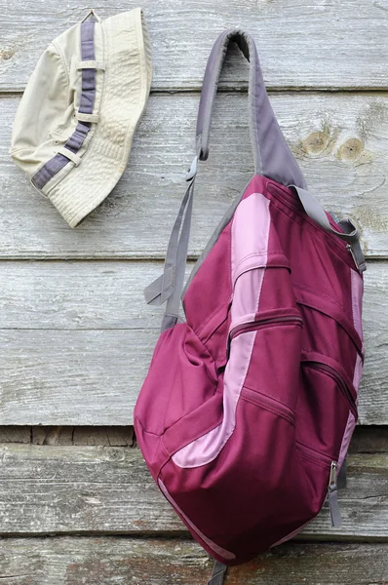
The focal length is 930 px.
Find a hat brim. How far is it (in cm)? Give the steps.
Position in the image: (110, 119)
Endpoints: (73, 226), (141, 12)
Apparent span = sqrt((141 - 73)^2 + (226 - 12)^2) = 225 px
True span ≈ 30.4 cm
Distance = focal length * true span / apparent span = 930 * 30.4 / 225 = 125.7 cm
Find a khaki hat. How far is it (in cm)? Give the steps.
Position in the image: (84, 111)
Endpoints: (53, 203), (119, 14)
Apparent span = sqrt((119 - 53)^2 + (203 - 14)^2) = 200 px
True span ≈ 27.0 cm
Distance = focal length * true span / apparent span = 930 * 27.0 / 200 = 125.5 cm
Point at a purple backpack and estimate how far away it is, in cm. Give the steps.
Position in the image: (255, 349)
Endpoints: (216, 583), (252, 41)
Apparent span = sqrt((252 - 216)^2 + (583 - 41)^2) = 543 px
True span ≈ 65.7 cm
Distance = focal length * true span / apparent span = 930 * 65.7 / 543 = 112.5 cm
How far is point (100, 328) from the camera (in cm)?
127.7
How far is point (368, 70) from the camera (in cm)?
128.2
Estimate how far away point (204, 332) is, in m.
1.149
